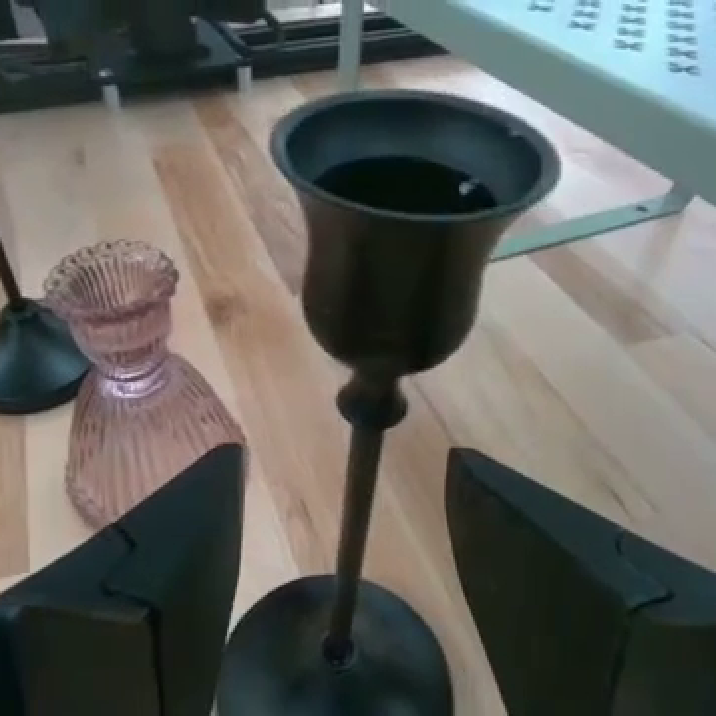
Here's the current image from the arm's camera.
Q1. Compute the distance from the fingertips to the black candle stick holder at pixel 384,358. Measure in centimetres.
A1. approximately 3.3 cm

